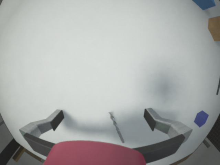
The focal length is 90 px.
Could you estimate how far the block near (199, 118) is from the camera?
From the viewpoint of this photo, the block near (199, 118) is 99 millimetres away.
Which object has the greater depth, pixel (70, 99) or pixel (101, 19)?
In this photo, of pixel (70, 99) and pixel (101, 19), the more distant one is pixel (70, 99).
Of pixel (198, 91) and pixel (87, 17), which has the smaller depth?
The nearer to the camera, of pixel (198, 91) and pixel (87, 17), is pixel (87, 17).
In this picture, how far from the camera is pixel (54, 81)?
Pixel (54, 81) has a depth from the camera of 92 millimetres.
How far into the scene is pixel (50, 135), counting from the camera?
Along the camera's viewing axis, pixel (50, 135) is 120 millimetres out.
